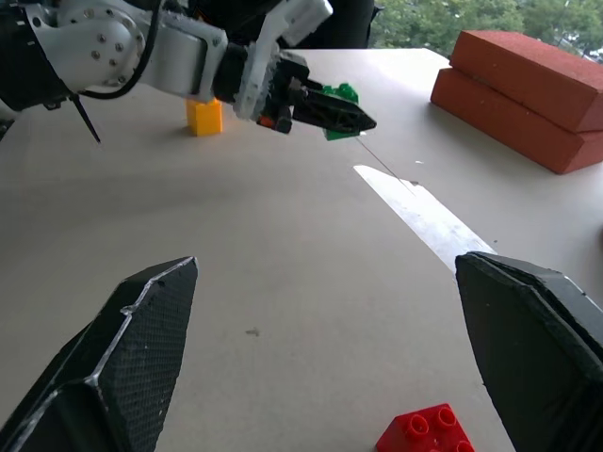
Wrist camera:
Input: Can you tell how far the yellow cube at [203, 116] is from the camera?
Output: about 42.2 centimetres
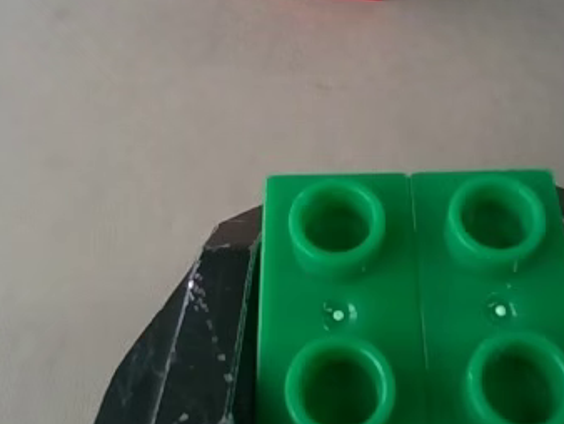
Input: Can you tell how far the green cube at [428, 331] is from the camera?
Output: about 6.7 centimetres
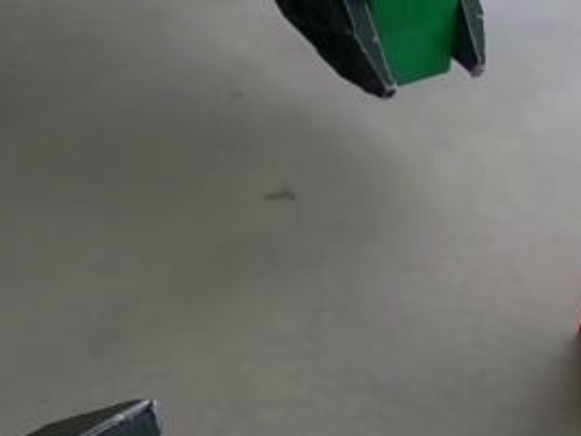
Input: Can you tell how far pixel [475, 369] is from the camera?
Output: about 21.3 centimetres
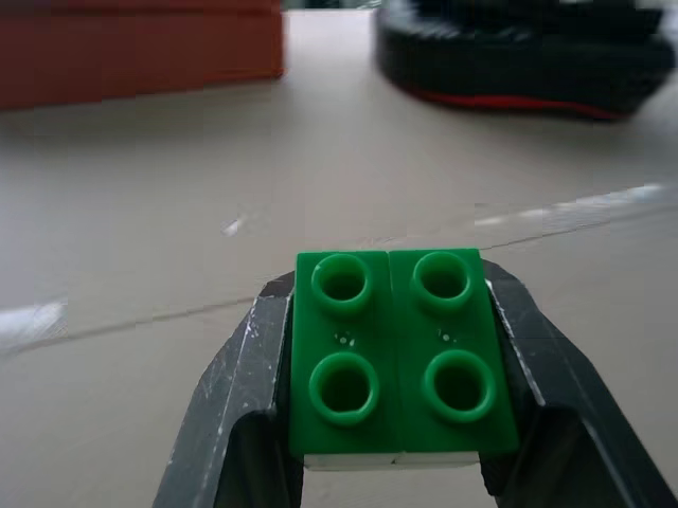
Input: Can you tell how far pixel [631, 93] is from the camera?
Output: about 31.8 centimetres
